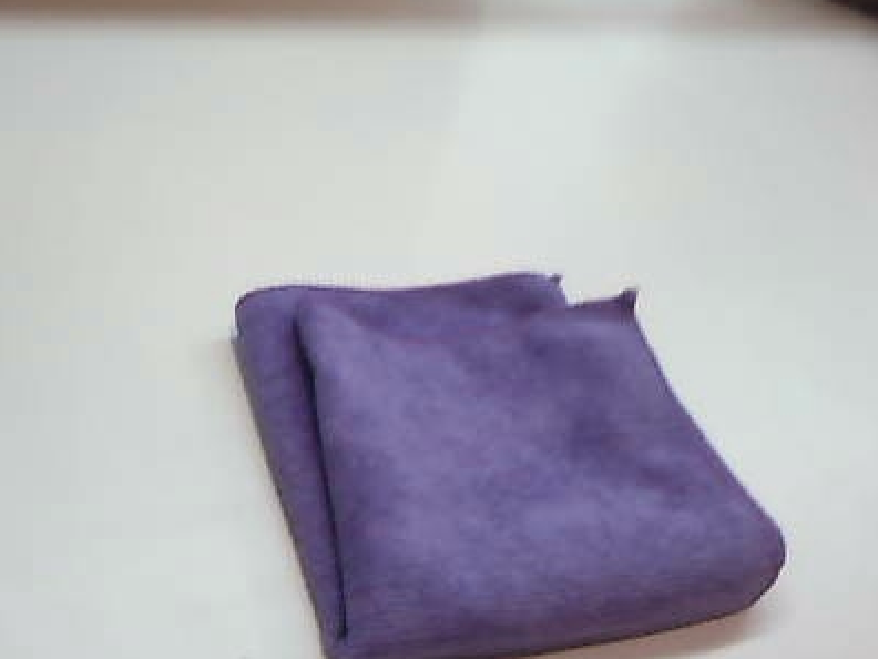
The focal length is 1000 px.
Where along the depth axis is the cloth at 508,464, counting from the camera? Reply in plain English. The distance from the camera to the cloth at 508,464 is 34.7 centimetres.
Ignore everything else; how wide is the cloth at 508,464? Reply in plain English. Edge to edge, the cloth at 508,464 spans 15.6 centimetres.
